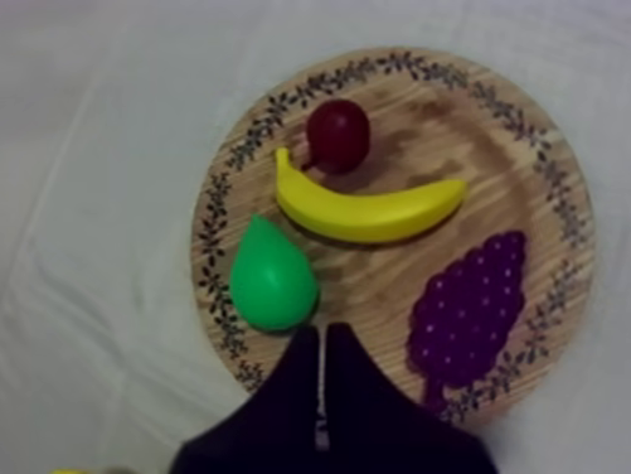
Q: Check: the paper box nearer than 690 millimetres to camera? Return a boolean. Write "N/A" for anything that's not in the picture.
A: N/A
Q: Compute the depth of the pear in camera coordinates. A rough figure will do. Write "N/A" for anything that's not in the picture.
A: ~337 millimetres.
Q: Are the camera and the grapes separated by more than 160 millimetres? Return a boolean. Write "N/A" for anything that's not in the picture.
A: True
